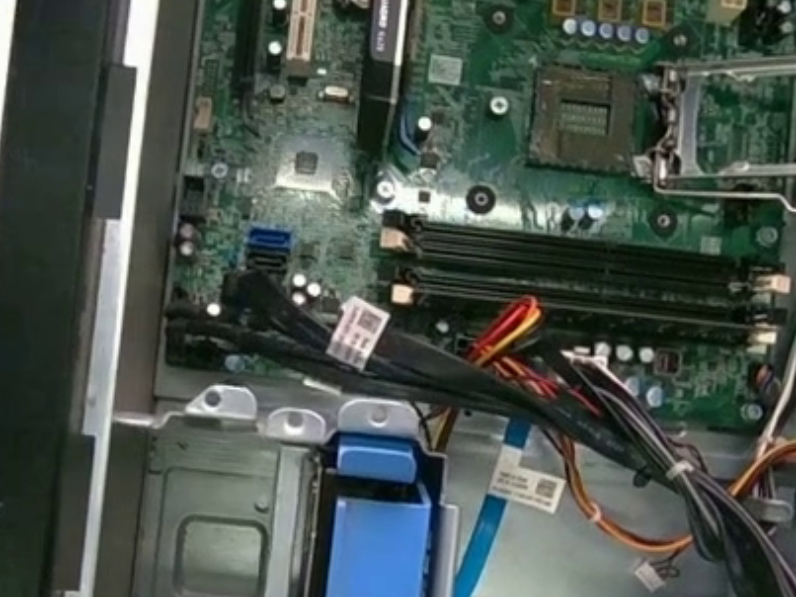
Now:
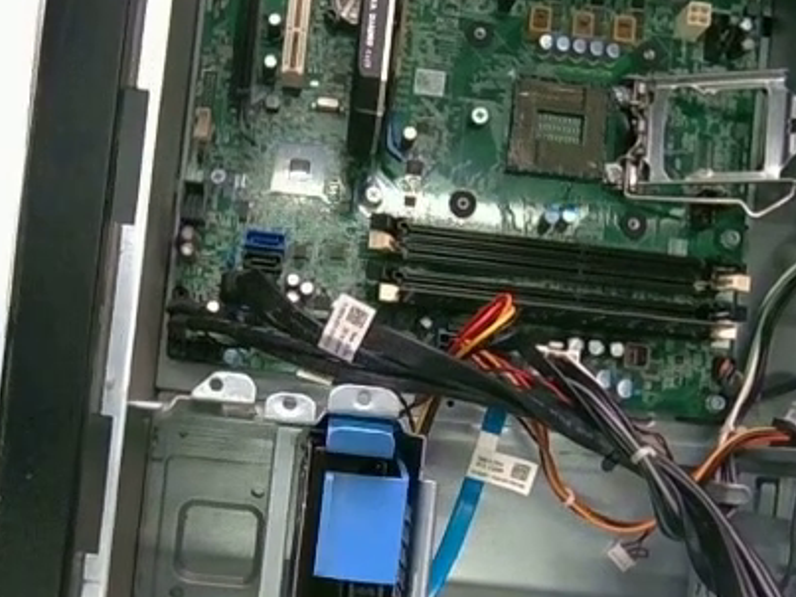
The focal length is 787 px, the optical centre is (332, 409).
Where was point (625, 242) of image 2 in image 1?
[654, 239]
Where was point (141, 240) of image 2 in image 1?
[127, 240]
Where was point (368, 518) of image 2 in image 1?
[385, 548]
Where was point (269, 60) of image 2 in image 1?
[274, 47]
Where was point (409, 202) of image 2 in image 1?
[424, 198]
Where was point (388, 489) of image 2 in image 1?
[407, 516]
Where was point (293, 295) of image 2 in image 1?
[299, 297]
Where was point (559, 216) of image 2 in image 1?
[584, 212]
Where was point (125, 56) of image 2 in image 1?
[108, 32]
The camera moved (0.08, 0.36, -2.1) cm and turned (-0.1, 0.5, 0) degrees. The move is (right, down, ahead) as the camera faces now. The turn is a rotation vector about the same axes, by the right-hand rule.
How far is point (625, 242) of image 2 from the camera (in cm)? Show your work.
Match in image 1: (654, 239)
Lens distortion: small
Without the rotation = (654, 239) rotated by (0.1, -0.5, 0) degrees = (646, 238)
Parallax in x = 646 - 625 = 21 px
Pixels from centre = 646 - 332 = 314 px
Depth = (focal length * move right - pixels from centre * move ahead) / parallax = (787 * 0.08 - 314 * (-2.1)) / 21 = (62.96 - (-659.4)) / 21 = 722.36 / 21 = 34.4 cm
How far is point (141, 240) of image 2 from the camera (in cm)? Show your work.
Match in image 1: (127, 240)
Lens distortion: small
Without the rotation = (127, 240) rotated by (0.1, -0.5, 0) degrees = (120, 238)
Parallax in x = 120 - 141 = -21 px
Pixels from centre = 120 - 332 = -212 px
Depth = (focal length * move right - pixels from centre * move ahead) / parallax = (787 * 0.08 - (-212) * (-2.1)) / (-21) = (62.96 - 445.2) / (-21) = -382.24 / (-21) = 18.2 cm
